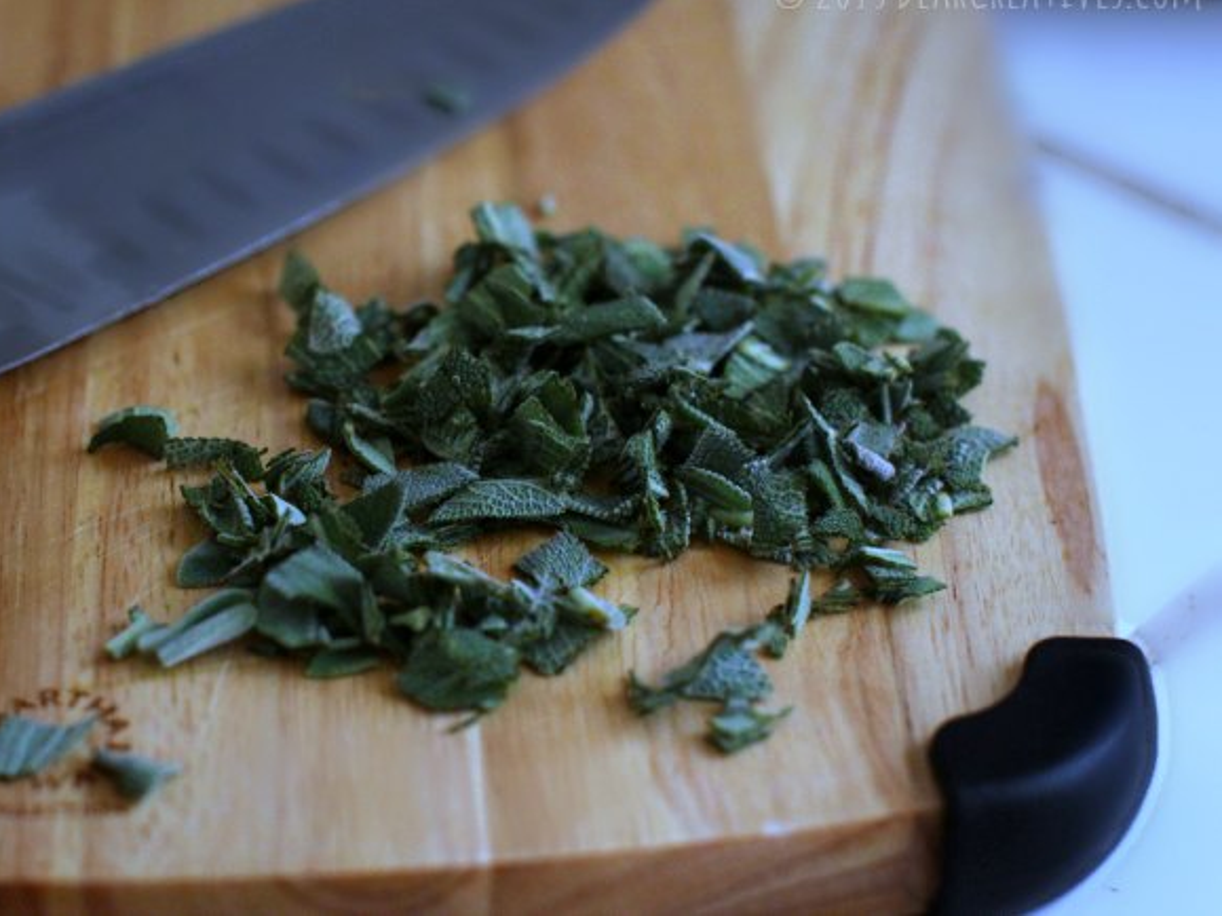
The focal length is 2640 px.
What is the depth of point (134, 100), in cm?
51.3
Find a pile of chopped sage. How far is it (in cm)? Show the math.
Pixel: (577, 463)
Edges: (108, 646), (976, 380)
Apparent size = sqrt((976 - 108)^2 + (646 - 380)^2) = 908 px
True size ≈ 15.1 cm
Distance from the camera = focal length * true size / apparent size = 2640 * 15.1 / 908 = 43.9 cm
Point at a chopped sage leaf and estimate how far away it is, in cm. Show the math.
Pixel: (136, 429)
Edges: (93, 433), (178, 425)
Apparent size = sqrt((178 - 93)^2 + (433 - 425)^2) = 85 px
True size ≈ 1.4 cm
Distance from the camera = focal length * true size / apparent size = 2640 * 1.4 / 85 = 43.5 cm
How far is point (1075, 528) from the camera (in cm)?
44.1
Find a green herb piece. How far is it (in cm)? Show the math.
Pixel: (501, 503)
Edges: (433, 509), (562, 499)
Apparent size = sqrt((562 - 433)^2 + (509 - 499)^2) = 129 px
True size ≈ 2.1 cm
Distance from the camera = focal length * true size / apparent size = 2640 * 2.1 / 129 = 43.0 cm
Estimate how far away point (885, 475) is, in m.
0.44
